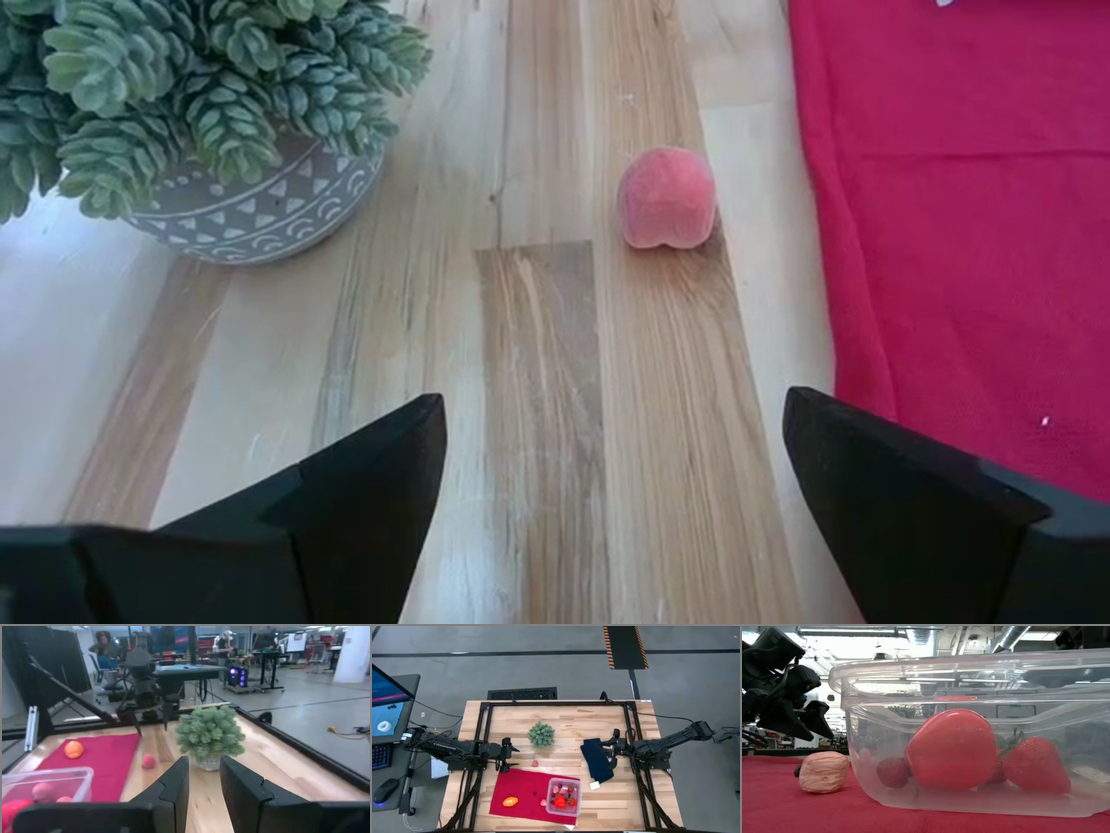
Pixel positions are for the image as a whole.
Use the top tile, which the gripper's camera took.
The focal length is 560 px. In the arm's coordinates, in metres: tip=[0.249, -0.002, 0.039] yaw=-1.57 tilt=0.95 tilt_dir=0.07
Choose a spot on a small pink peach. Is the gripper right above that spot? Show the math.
Small pink peach: pixel (667, 197)
Spot straight below the gripper: (618, 487)
Error right in the image: about 0.021 m
Error up in the image: about 0.080 m
Image right, in the arm's axes = (cos(yaw), sin(yaw)) = (cos(-1.57), sin(-1.57)) = (0.001, -1.000)
Image up, in the arm's axes = (-sin(yaw), cos(yaw)) = (1.000, 0.001)
Move = error right * image right + error up * image up = 0.021 * (0.001, -1.000) + 0.080 * (1.000, 0.001) = (0.080, -0.021) m
Target = tip + move = (0.249, -0.002) + (0.080, -0.021) = (0.329, -0.023) m
Distance to move = sqrt(0.080^2 + (-0.021)^2) = 0.083 m
Lined up (within 0.02 m)? 0.083 >= 0.02, so no
